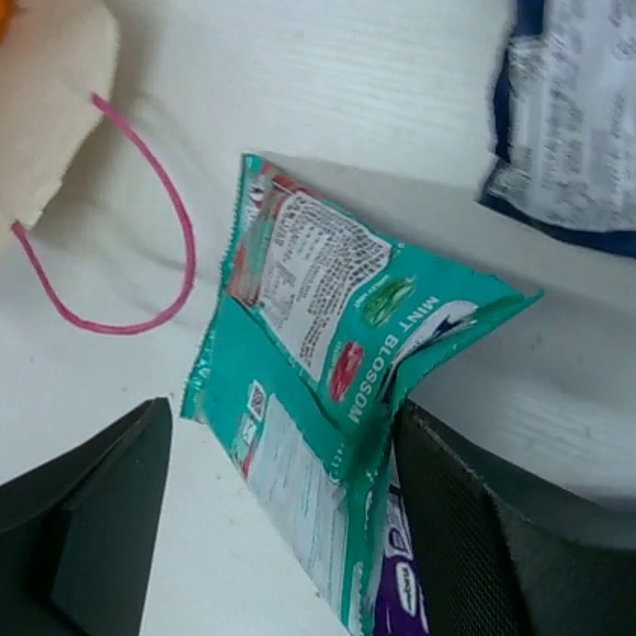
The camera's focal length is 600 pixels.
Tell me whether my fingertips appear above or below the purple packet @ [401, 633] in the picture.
The fingertips appear above the purple packet @ [401, 633] in the picture.
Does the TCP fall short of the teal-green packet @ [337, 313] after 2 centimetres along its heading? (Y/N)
Y
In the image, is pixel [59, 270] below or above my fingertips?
In the image, pixel [59, 270] is above the fingertips.
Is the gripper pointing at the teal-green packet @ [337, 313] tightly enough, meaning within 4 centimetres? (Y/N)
Y
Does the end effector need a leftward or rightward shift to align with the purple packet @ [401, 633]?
Confirmed: right.
